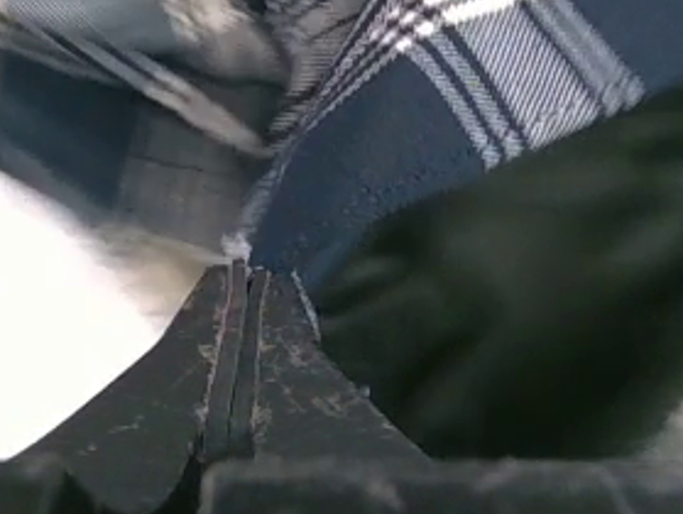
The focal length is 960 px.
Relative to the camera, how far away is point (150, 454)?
0.259 ft

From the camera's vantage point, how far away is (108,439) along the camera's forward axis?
0.082 m

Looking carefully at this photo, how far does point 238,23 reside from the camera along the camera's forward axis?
0.273 metres

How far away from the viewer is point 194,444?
8.2cm

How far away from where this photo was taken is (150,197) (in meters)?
0.282

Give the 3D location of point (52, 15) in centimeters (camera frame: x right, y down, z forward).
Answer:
(-8.1, -6.8, 26.1)

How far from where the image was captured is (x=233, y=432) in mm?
85

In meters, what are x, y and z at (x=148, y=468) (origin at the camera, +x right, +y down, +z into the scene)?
(-0.015, 0.016, 0.075)

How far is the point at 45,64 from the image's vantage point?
0.272m

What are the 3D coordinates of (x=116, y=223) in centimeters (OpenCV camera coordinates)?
(-6.9, -1.0, 28.9)

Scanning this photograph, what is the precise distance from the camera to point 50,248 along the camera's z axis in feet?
0.940

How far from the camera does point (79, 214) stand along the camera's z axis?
28.7cm
